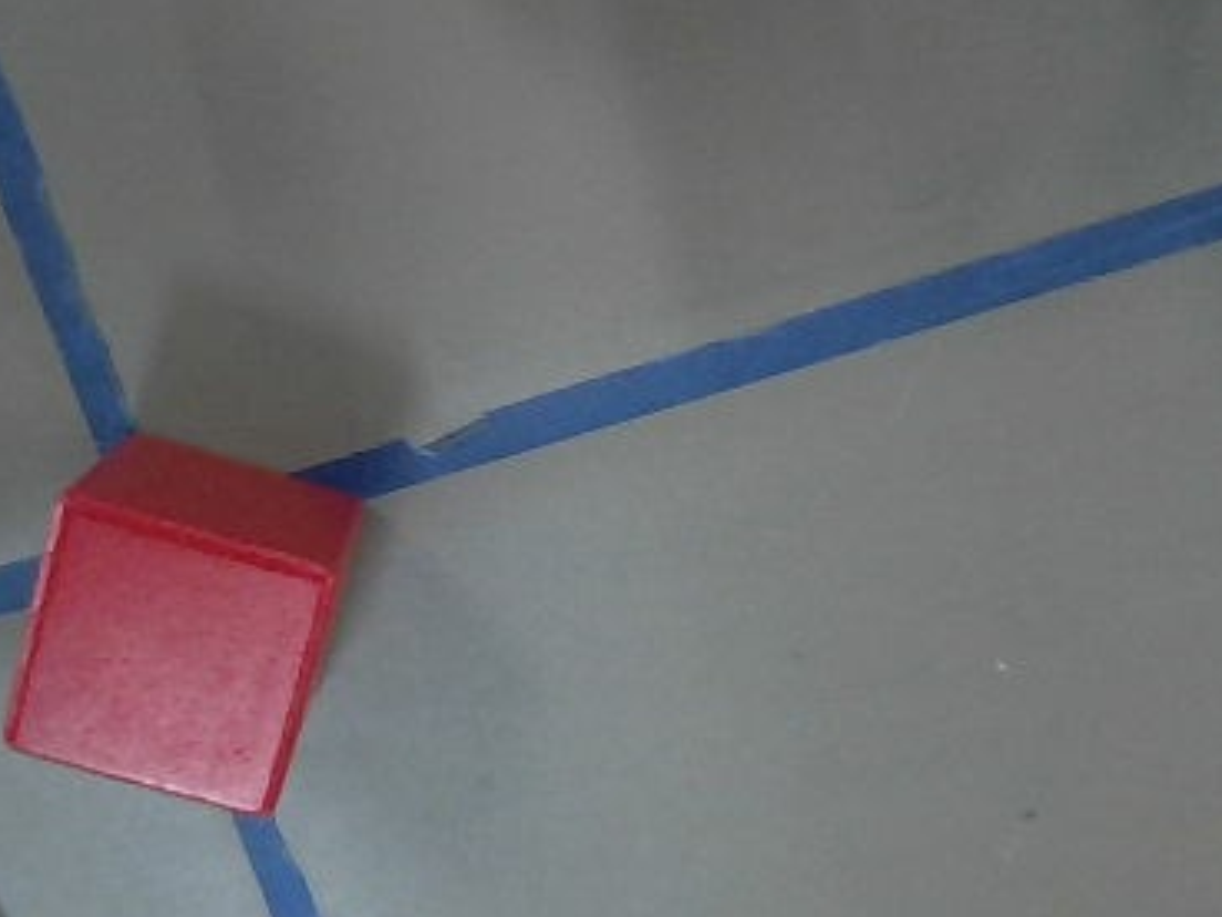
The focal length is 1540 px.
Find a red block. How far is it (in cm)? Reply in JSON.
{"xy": [190, 573], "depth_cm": 25.8}
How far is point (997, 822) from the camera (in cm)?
31.7
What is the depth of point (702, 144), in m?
0.28
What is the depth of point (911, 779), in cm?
31.5
